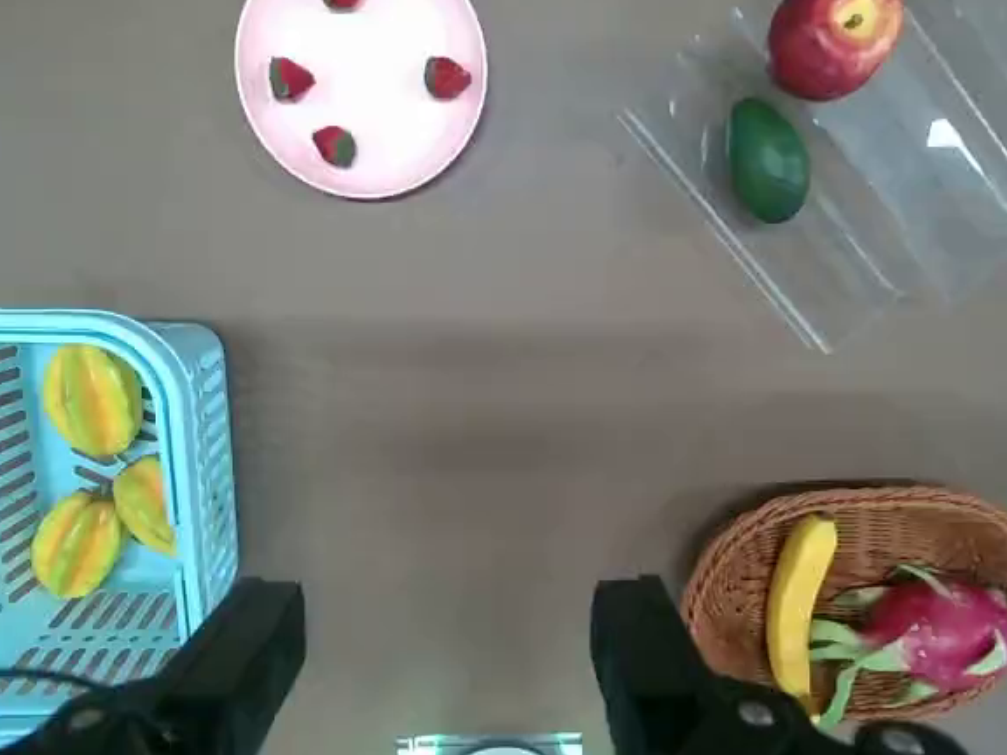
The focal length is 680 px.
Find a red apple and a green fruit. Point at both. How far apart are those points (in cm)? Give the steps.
Red apple: at (838, 21), depth ≈ 40.8 cm
Green fruit: at (768, 159), depth ≈ 50.2 cm
Offset in the image plane ≈ 5.5 cm
Depth offset = 50.2 - 40.8 = 9.4 cm
Total distance = √(offset in the image plane² + depth offset²) = √(5.5² + 9.4²) = 10.9 cm
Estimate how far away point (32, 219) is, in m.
0.568
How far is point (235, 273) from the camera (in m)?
0.587
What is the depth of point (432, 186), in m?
0.577
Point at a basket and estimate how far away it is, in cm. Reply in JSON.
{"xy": [4, 465], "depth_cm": 56.1}
